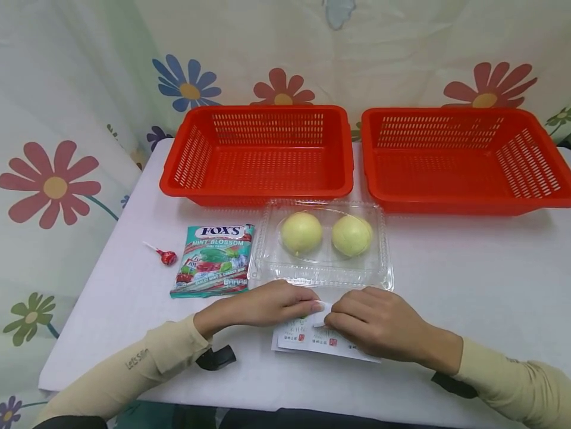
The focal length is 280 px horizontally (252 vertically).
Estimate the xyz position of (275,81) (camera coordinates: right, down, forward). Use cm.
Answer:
(-2.1, -31.5, 60.6)

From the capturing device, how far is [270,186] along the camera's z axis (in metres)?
0.630

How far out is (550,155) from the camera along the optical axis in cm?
49.4

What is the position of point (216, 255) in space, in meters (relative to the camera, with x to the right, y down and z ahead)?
(-0.125, 0.083, 0.521)

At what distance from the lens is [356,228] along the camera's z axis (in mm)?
468

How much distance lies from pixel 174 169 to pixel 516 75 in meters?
0.679

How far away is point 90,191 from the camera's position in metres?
0.589

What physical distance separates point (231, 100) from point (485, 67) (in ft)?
1.675

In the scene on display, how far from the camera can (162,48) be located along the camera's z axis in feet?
1.821

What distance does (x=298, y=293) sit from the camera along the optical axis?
1.275ft

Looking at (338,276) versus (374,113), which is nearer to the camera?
(338,276)

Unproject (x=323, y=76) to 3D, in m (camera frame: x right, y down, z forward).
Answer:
(0.079, -0.313, 0.579)

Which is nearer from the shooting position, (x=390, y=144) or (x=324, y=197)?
(x=324, y=197)

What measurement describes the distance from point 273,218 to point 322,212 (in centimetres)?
12.4

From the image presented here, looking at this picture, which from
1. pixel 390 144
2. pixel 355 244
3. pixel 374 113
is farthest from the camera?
pixel 390 144

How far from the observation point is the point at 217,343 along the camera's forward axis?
0.460 metres

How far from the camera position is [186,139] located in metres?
0.597

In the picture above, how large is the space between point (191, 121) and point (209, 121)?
0.199ft

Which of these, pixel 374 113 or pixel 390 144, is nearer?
pixel 374 113

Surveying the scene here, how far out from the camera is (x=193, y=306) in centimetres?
49.8

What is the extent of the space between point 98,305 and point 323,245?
41.5 cm

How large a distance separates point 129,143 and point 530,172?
0.896 meters

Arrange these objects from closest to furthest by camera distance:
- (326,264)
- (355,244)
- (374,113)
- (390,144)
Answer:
(355,244), (326,264), (374,113), (390,144)
